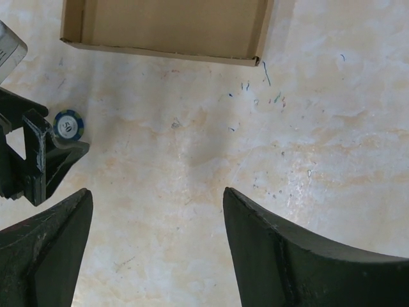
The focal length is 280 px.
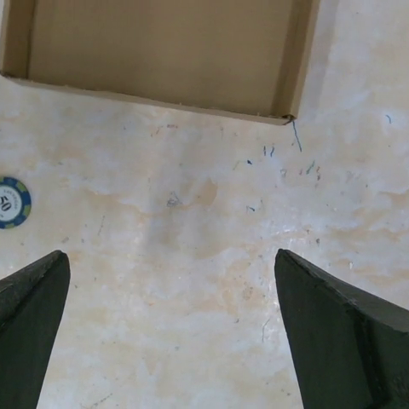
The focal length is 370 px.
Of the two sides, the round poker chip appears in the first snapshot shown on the left.
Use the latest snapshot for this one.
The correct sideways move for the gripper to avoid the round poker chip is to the right.
